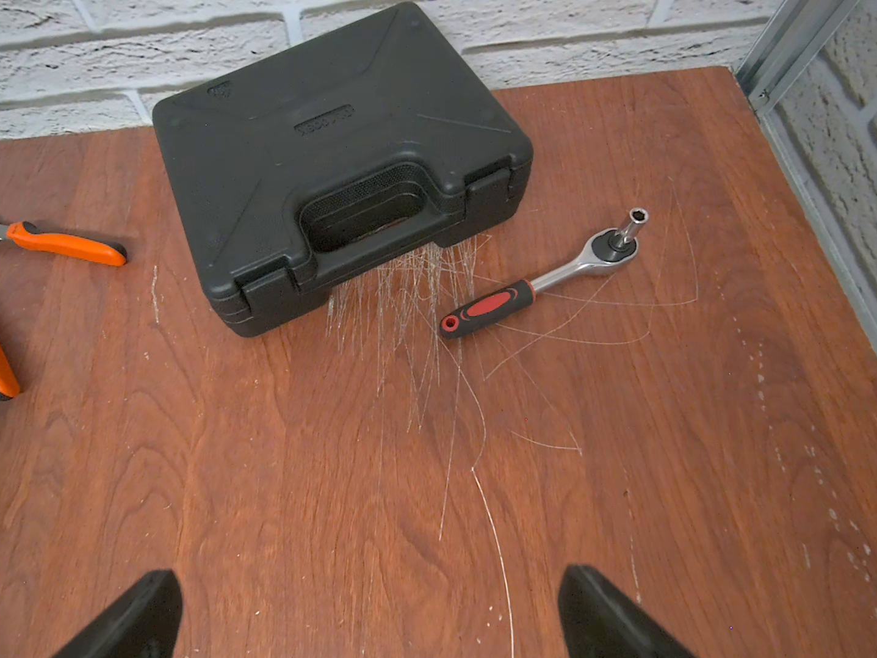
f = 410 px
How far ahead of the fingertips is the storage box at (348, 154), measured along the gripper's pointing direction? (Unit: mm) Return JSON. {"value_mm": 249}
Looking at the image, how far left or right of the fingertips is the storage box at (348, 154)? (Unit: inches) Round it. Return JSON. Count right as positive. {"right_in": -1}
